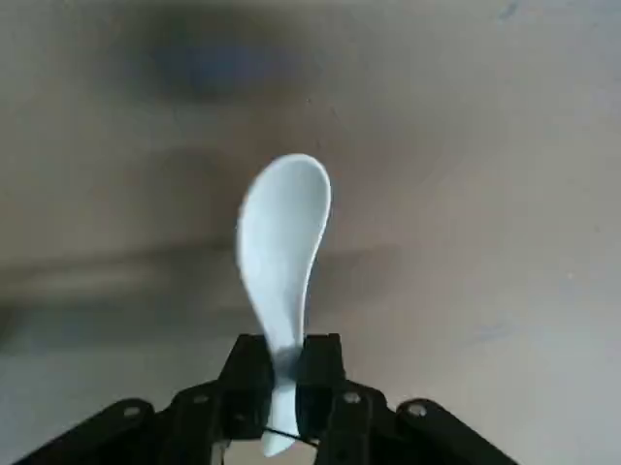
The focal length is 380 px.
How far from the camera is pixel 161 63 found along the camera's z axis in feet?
0.414

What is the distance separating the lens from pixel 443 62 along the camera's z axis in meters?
0.143

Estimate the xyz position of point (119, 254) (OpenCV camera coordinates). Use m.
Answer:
(-0.083, 0.008, 0.161)

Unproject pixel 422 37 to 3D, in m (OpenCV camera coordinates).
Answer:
(0.040, -0.074, 0.137)

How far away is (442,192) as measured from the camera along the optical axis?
174 millimetres

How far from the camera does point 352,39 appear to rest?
0.133 meters

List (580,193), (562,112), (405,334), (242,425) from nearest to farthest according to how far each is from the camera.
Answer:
1. (242,425)
2. (562,112)
3. (580,193)
4. (405,334)

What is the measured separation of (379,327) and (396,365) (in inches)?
1.53

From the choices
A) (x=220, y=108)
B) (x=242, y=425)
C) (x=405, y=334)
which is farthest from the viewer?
(x=405, y=334)

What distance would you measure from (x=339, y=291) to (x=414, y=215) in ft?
0.178

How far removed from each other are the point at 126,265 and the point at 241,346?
0.229 feet

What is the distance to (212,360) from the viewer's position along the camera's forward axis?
0.204 meters

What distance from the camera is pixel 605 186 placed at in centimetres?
19.0

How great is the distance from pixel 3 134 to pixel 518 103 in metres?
0.197

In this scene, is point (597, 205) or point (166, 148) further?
point (597, 205)

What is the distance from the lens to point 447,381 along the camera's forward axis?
0.255m

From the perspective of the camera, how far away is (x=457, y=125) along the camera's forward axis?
158mm

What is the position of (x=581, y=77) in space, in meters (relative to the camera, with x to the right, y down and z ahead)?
(0.113, -0.067, 0.156)

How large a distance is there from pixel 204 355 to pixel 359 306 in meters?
0.087

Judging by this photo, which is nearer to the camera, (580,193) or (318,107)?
(318,107)

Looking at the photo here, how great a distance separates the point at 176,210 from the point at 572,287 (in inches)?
9.09

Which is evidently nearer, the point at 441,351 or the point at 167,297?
the point at 167,297

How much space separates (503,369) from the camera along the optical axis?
0.854ft
